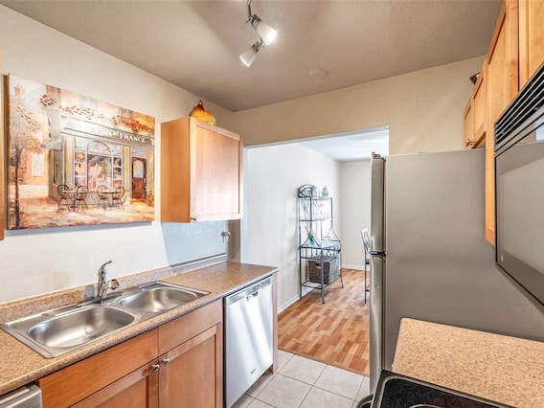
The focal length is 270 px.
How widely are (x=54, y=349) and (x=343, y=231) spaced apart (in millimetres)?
5756

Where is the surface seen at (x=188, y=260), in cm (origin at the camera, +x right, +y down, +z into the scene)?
(-71, 48, 232)

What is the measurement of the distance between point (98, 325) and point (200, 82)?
1844mm

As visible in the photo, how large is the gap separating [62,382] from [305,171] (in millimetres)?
3977

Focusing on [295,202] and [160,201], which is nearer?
[160,201]

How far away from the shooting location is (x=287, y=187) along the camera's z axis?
13.3 ft

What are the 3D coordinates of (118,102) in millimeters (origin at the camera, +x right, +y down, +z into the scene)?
(-1044, -690, 1871)

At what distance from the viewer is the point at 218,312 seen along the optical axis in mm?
1743

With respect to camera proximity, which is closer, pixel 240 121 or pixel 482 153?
pixel 482 153

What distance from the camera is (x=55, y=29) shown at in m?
1.57

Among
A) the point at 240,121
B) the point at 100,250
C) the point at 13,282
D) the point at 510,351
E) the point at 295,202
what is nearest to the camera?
the point at 510,351

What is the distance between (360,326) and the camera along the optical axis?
3.20 metres

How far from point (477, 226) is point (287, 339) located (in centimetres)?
235

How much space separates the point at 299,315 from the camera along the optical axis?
358 cm

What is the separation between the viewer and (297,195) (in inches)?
171

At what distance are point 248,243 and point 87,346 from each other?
2046 millimetres

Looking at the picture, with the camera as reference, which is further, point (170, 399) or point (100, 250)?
point (100, 250)

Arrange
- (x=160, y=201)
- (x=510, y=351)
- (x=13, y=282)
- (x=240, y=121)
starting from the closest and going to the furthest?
(x=510, y=351)
(x=13, y=282)
(x=160, y=201)
(x=240, y=121)

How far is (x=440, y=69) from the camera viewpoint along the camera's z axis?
6.00ft

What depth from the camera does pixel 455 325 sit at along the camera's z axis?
48.9 inches

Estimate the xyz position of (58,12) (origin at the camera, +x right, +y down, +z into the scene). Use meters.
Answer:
(-1.10, -0.99, 1.44)

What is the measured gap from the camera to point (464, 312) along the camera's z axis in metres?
1.23

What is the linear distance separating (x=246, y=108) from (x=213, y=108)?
33 cm
